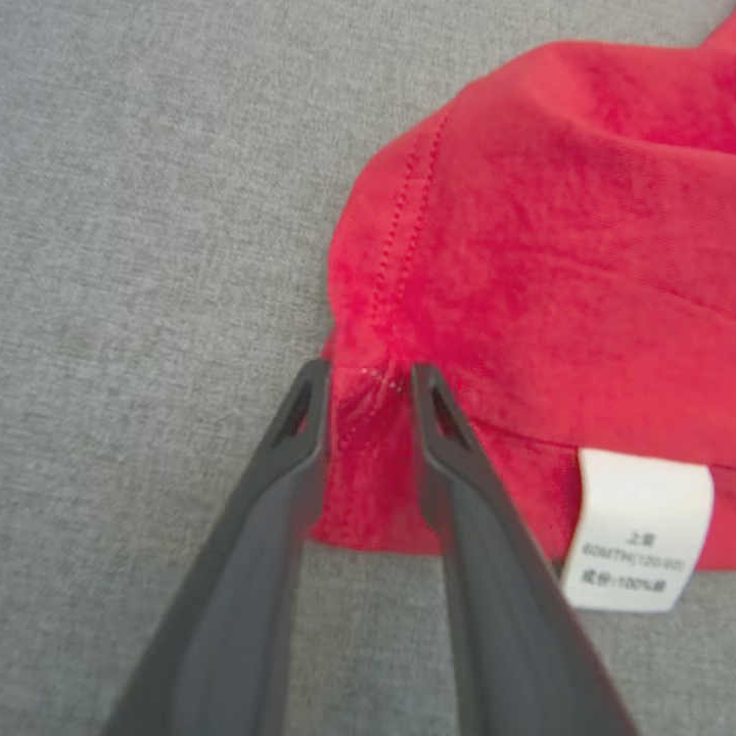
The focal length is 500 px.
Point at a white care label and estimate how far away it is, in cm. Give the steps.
Location: (637, 532)
Edge pixels: (625, 612), (648, 458)
Size in pixels = sqrt((648 - 625)^2 + (612 - 458)^2) = 156 px
Actual size: about 3.0 cm
Depth = focal length * actual size / size in pixels = 500 * 3.0 / 156 = 9.6 cm
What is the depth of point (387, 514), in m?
0.098
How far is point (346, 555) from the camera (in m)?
0.096
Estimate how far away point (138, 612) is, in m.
0.088
